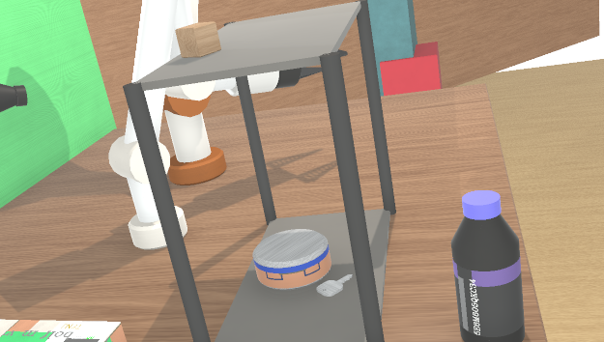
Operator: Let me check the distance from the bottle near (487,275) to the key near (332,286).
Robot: 0.196 m.
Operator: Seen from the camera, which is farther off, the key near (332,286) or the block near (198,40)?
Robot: The key.
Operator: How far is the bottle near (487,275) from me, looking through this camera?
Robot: 0.533 m.
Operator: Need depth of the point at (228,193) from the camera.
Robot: 1.021 m.
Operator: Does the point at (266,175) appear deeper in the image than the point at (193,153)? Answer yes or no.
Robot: No.
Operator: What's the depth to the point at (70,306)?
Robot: 0.762 m.
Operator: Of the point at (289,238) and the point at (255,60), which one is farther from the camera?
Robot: The point at (289,238).
